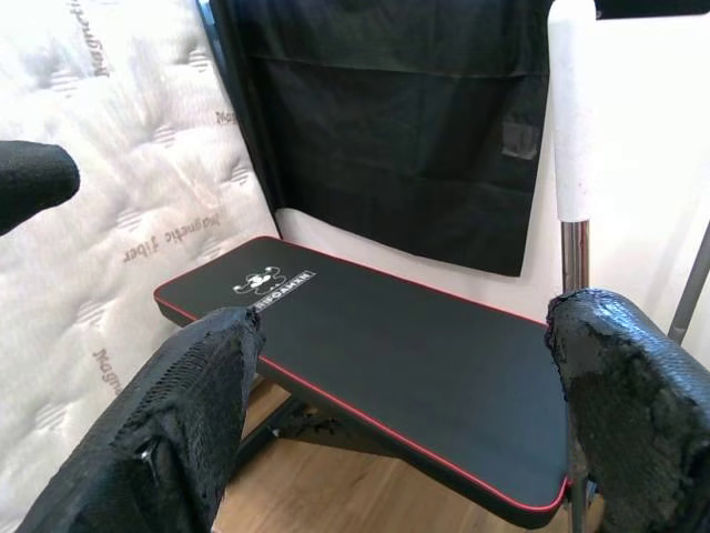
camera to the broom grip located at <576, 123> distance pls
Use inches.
10 inches
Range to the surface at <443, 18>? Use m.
0.71 meters
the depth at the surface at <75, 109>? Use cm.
76 centimeters
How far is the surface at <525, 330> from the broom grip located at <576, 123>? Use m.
0.37 meters
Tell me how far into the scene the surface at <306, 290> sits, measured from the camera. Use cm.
72 centimeters
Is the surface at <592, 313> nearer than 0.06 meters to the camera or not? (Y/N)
N
